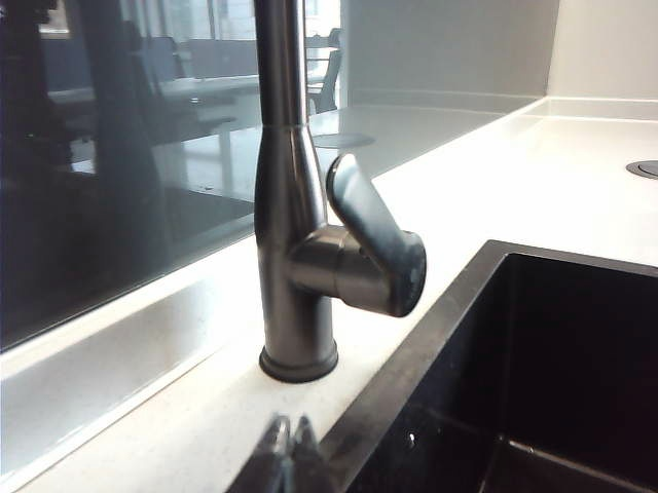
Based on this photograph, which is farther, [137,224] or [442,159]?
[442,159]

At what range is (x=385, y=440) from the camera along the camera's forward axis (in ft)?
0.740

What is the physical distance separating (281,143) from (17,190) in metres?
0.119

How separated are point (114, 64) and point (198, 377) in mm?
175

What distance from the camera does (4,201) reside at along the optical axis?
0.203 meters

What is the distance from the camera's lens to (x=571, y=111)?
1.224 meters

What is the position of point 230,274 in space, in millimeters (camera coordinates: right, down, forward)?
(-71, 18, 310)

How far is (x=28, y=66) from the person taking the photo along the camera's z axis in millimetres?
201

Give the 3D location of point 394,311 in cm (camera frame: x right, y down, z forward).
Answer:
(2.7, 3.1, 22.5)

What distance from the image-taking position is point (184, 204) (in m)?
0.288

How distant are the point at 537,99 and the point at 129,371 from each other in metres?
1.177

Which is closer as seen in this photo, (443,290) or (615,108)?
(443,290)

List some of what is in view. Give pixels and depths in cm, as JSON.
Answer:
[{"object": "white counter", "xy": [535, 175], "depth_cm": 71.9}]

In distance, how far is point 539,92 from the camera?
45.70 inches

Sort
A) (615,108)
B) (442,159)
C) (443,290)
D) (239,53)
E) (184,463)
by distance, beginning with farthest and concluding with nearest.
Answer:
(615,108)
(442,159)
(443,290)
(239,53)
(184,463)

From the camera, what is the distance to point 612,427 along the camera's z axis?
42.0 cm

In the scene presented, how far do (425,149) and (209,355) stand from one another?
1.366 feet

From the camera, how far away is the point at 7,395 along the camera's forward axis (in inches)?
7.99
